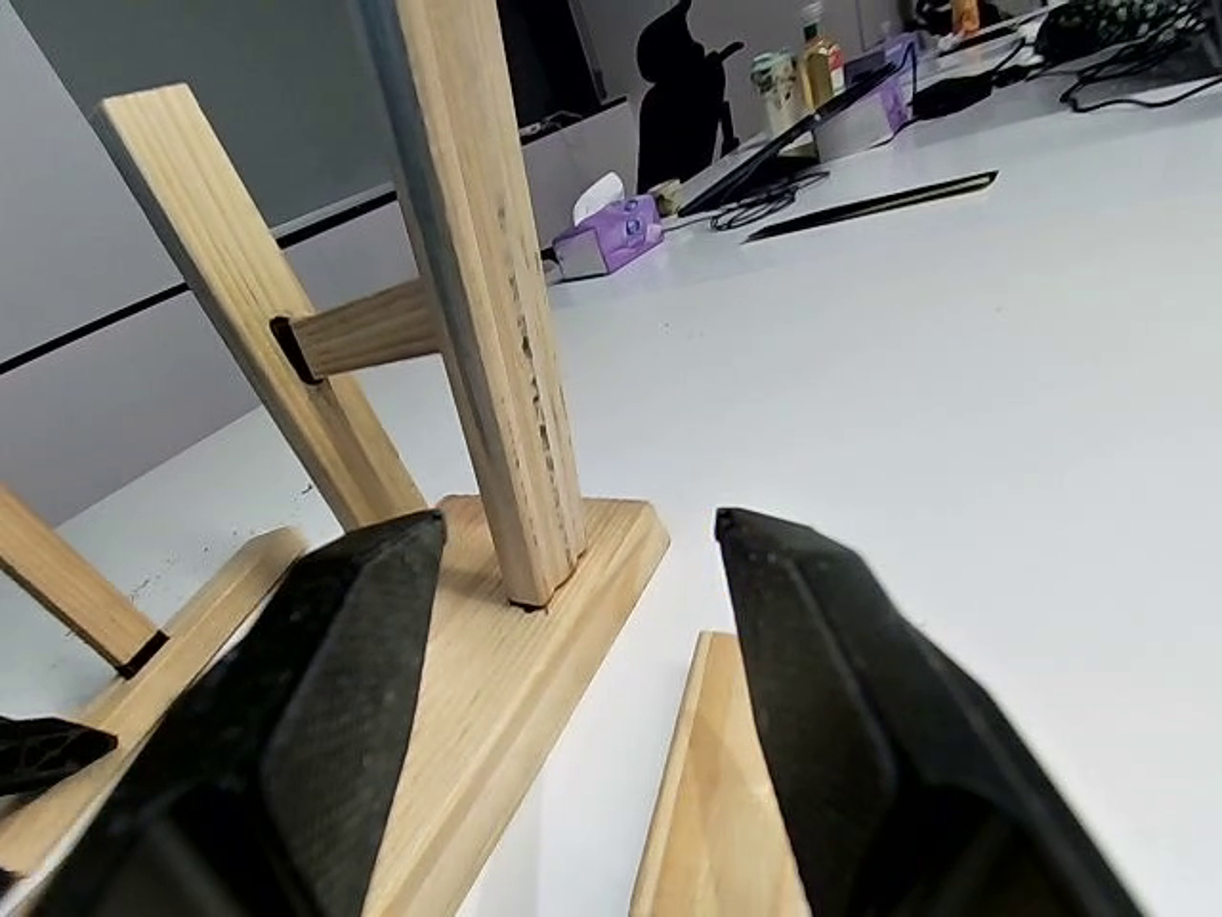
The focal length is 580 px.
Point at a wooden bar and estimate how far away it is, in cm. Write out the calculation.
Location: (176, 167)
Endpoints: (220, 329), (298, 284)
Size in the image = √((298 − 220)² + (329 − 284)²) = 90 px
True size ≈ 3.5 cm
Distance = focal length × true size ÷ size in the image = 580 × 3.5 ÷ 90 = 22.6 cm
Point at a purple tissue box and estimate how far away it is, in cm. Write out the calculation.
Location: (613, 237)
Endpoints: (562, 267), (657, 210)
Size in the image = √((657 − 562)² + (267 − 210)²) = 111 px
True size ≈ 14.1 cm
Distance = focal length × true size ÷ size in the image = 580 × 14.1 ÷ 111 = 73.7 cm
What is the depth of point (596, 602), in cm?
21.0
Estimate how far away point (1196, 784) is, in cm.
11.7
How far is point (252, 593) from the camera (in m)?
0.34
